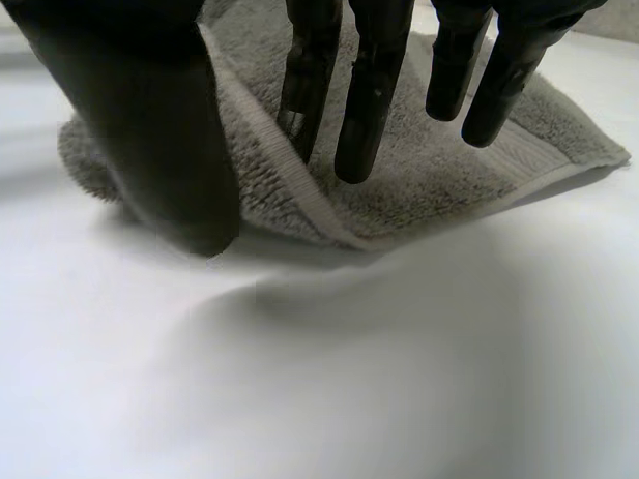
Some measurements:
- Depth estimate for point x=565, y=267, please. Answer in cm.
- 14.6 cm
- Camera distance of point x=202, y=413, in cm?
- 10.2 cm
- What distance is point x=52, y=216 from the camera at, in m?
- 0.159 m
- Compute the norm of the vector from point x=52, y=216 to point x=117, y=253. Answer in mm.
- 40 mm
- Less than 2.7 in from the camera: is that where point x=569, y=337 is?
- no
